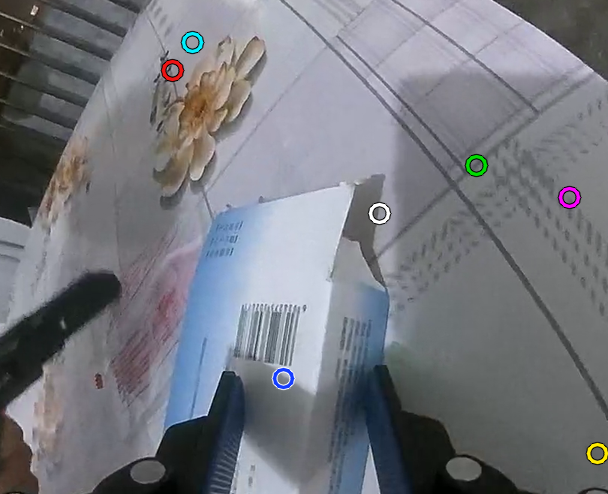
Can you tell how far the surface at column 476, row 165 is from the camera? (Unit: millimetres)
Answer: 127 millimetres
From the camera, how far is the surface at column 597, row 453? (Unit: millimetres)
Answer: 81 millimetres
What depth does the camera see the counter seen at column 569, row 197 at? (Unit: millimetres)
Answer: 105 millimetres
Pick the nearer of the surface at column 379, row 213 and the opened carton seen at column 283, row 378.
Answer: the opened carton seen at column 283, row 378
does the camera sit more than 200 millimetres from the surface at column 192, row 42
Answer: yes
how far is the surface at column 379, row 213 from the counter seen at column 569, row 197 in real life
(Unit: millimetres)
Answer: 61 millimetres
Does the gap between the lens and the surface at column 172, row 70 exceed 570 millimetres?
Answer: no
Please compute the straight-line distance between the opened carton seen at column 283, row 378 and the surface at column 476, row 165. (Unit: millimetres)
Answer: 81 millimetres
